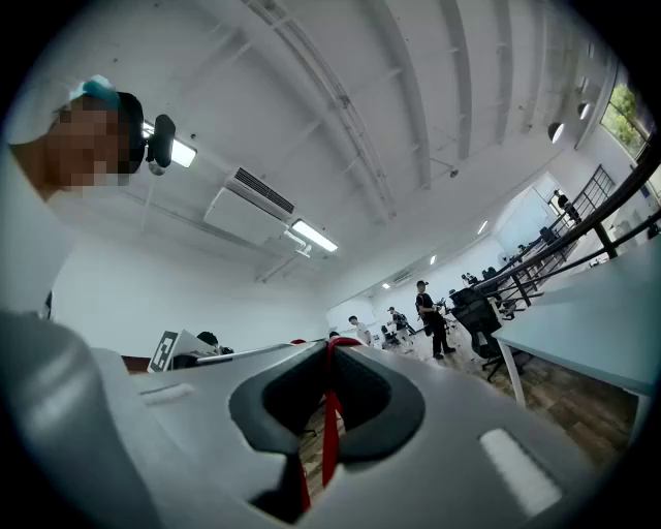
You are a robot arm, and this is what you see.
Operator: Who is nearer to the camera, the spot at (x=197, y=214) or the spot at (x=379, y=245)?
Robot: the spot at (x=197, y=214)
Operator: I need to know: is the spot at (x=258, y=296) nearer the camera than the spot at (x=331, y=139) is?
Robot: no
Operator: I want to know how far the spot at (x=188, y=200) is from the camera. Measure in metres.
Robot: 1.67m
